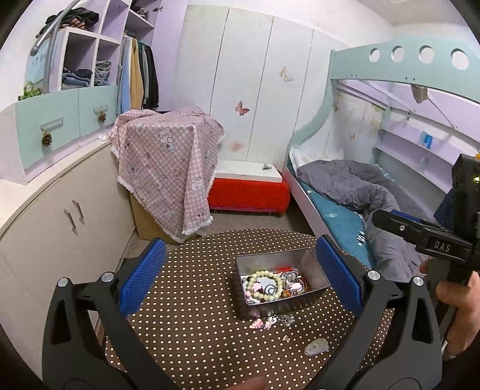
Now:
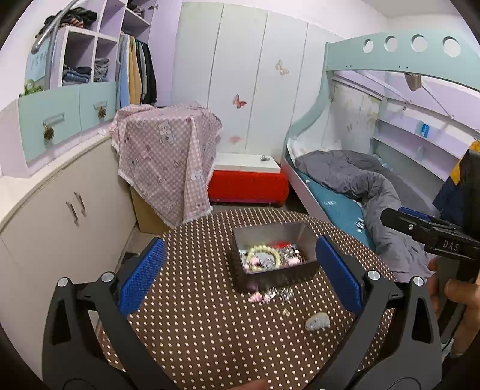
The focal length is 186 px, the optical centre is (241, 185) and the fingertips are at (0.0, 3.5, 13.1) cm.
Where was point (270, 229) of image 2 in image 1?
[273, 256]
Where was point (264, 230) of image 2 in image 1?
[267, 256]
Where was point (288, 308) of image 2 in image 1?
[288, 334]
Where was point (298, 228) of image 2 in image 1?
[301, 253]
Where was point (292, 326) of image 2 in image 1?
[291, 352]
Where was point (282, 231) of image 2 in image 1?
[285, 256]
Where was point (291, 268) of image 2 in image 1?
[293, 298]
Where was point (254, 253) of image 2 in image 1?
[256, 278]
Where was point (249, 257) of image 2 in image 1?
[251, 282]
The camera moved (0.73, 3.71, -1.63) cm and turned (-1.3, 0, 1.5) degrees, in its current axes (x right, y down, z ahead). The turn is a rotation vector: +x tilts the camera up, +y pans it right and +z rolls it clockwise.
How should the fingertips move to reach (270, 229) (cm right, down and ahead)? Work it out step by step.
Match in image 1: (273, 256)
Lens distortion: too large to triangulate
Depth ≈ 32.8 cm
Right of the camera ≈ 5.4 cm
Down from the camera ≈ 8.1 cm
From the fingertips = (right, down, depth) - fingertips = (5.4, 8.1, 32.8) - (0.0, 3.5, 13.1) = (5.4, 4.6, 19.7) cm
Between the fingers? no
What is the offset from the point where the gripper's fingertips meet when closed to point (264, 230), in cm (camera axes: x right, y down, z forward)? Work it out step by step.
Match in image 1: (267, 256)
Lens distortion: too large to triangulate
Depth ≈ 32.5 cm
Right of the camera ≈ 4.2 cm
Down from the camera ≈ 8.1 cm
From the fingertips = (right, down, depth) - fingertips = (4.2, 8.1, 32.5) - (0.0, 3.5, 13.1) = (4.2, 4.6, 19.4) cm
Between the fingers? no
